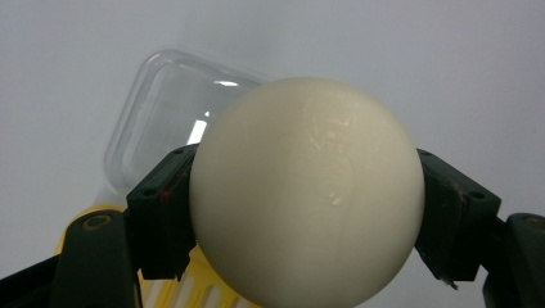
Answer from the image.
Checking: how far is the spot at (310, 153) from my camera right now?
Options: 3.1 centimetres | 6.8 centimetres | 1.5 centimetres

6.8 centimetres

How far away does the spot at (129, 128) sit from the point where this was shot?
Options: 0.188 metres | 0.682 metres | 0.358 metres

0.188 metres

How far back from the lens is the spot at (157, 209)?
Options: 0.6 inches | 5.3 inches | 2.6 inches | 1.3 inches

2.6 inches

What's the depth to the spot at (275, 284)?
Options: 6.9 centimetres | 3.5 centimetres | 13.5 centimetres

6.9 centimetres

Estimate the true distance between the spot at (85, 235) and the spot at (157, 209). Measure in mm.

16 millimetres

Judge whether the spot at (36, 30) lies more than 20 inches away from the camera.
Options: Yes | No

No

